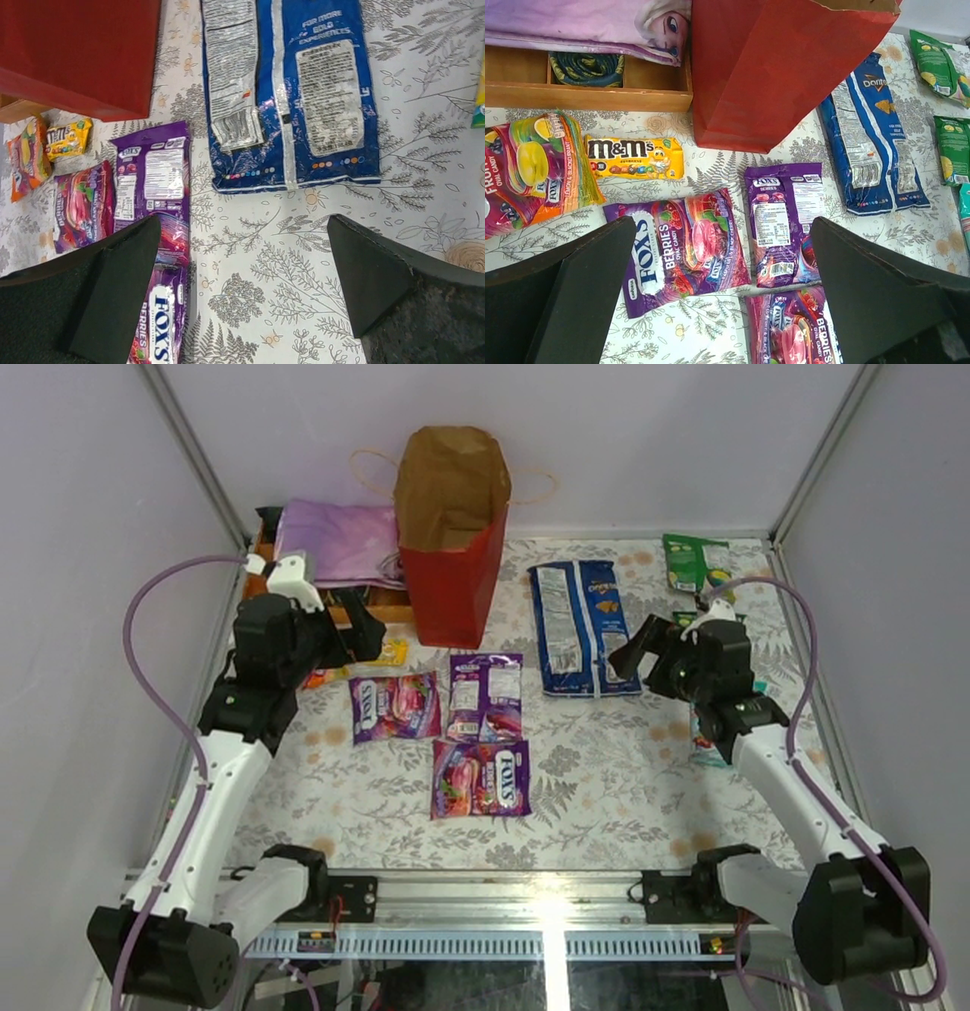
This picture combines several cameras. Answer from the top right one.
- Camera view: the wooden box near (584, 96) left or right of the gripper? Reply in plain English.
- To reach the wooden box near (584, 96), the hand has to go left.
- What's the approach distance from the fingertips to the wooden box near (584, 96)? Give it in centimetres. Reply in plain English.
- Projected onto the approach axis, the distance from the fingertips to the wooden box near (584, 96) comes to 23.9 centimetres.
